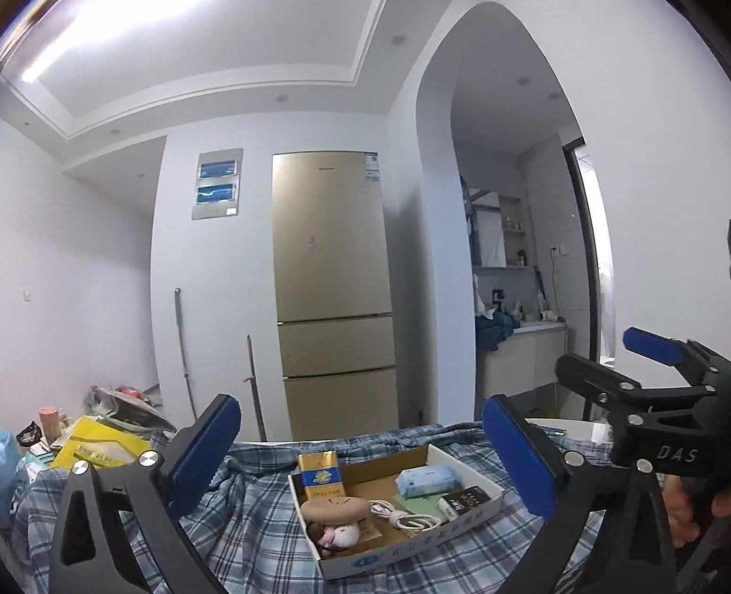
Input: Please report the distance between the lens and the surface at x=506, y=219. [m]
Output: ~2.09 meters
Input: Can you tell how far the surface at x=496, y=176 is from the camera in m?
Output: ~2.11 meters
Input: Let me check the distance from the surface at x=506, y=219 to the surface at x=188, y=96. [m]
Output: ~2.55 meters
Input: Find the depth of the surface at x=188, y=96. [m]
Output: ~1.34 meters
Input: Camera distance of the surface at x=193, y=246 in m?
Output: ~1.64 meters
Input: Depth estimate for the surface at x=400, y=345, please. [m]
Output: ~1.87 meters
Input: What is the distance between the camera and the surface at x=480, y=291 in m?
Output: ~1.99 meters
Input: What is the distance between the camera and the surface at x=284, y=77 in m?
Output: ~1.47 meters
